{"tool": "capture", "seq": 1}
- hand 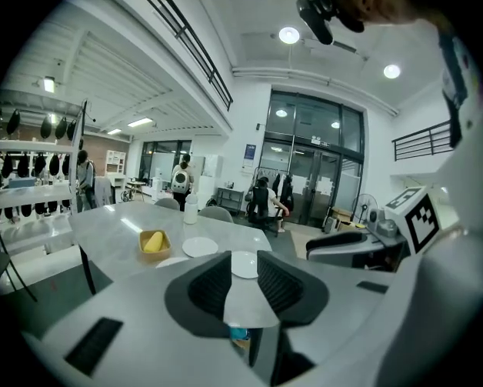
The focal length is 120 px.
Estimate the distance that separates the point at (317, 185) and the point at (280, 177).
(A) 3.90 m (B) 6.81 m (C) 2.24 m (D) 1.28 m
D
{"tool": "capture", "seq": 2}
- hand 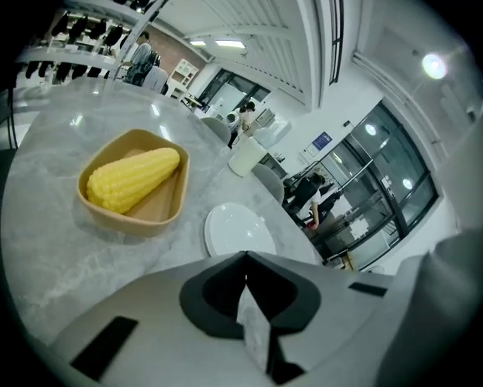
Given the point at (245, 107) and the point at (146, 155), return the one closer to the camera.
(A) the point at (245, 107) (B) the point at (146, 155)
B
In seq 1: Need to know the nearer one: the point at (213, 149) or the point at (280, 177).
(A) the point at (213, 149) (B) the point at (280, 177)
B
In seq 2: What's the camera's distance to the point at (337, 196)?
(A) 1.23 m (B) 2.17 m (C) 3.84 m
B
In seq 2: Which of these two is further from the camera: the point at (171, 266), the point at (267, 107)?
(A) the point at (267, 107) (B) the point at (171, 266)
A
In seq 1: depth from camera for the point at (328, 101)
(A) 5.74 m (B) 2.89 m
B
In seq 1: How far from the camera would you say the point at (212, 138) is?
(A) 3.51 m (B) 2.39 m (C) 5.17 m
A
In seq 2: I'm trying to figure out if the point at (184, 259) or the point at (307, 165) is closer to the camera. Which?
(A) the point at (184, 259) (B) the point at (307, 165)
A
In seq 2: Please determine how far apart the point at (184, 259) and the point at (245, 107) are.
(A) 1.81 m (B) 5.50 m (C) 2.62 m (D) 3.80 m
C
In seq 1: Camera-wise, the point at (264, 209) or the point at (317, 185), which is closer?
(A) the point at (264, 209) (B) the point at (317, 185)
A
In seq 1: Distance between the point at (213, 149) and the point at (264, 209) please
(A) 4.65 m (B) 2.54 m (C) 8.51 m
B
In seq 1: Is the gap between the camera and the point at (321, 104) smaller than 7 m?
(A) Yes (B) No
A
